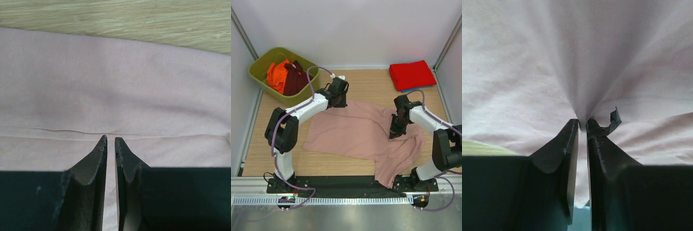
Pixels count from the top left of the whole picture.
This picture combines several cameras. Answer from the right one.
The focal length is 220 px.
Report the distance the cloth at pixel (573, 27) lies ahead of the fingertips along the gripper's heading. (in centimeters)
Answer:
About 4.0 cm
